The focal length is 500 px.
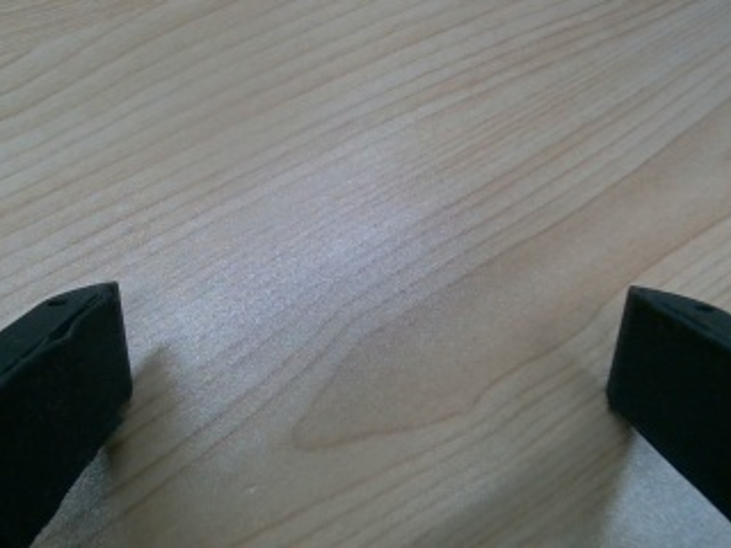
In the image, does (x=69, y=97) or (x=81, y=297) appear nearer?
(x=81, y=297)

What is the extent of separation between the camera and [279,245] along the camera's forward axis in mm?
109

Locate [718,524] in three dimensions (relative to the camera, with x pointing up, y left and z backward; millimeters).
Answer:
(-43, -61, -92)

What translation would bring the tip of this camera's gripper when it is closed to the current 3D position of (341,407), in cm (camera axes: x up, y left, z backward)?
(-1.9, 0.4, 1.9)

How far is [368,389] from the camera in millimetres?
96

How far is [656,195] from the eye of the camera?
0.124m

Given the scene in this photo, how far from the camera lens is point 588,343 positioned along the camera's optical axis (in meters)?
0.105

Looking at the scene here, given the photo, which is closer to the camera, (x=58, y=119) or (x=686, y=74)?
(x=58, y=119)

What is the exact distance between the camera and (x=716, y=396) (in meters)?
0.070

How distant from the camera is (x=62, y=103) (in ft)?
0.399

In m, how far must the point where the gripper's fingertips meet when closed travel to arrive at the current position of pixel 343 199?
0.024

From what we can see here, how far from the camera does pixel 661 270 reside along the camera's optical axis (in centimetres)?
11.4

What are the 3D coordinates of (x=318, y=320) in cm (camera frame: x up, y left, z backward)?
(-1.0, 1.0, -10.2)

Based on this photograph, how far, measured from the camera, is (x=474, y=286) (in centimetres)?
10.8

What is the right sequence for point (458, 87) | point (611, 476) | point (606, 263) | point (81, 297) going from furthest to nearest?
point (458, 87)
point (606, 263)
point (611, 476)
point (81, 297)

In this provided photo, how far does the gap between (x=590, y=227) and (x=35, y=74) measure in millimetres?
148

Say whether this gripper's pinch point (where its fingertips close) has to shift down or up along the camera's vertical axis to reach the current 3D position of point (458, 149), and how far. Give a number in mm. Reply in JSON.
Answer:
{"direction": "up", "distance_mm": 37}

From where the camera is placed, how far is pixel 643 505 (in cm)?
9.2

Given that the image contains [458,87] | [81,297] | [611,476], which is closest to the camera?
[81,297]

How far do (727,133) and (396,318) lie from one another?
4.00 inches

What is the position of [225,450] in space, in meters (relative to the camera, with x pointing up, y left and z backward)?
(-0.032, 0.026, -0.088)

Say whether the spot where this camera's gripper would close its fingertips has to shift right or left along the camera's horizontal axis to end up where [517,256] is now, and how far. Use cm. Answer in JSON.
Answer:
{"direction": "right", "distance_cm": 3.4}

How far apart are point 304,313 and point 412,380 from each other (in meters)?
0.025

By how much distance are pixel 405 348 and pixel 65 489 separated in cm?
6.3

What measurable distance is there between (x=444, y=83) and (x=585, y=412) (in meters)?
0.089

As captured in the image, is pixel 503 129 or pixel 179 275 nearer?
pixel 179 275
